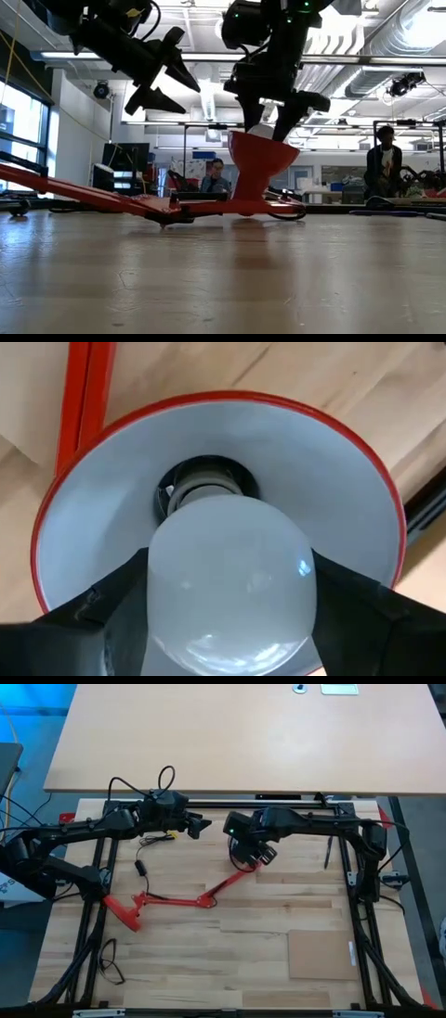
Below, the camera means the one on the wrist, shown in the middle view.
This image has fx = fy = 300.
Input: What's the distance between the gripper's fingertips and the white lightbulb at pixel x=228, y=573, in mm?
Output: Around 25 mm to the white lightbulb at pixel x=228, y=573.
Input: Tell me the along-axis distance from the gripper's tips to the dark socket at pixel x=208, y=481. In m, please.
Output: Around 0.020 m forward.
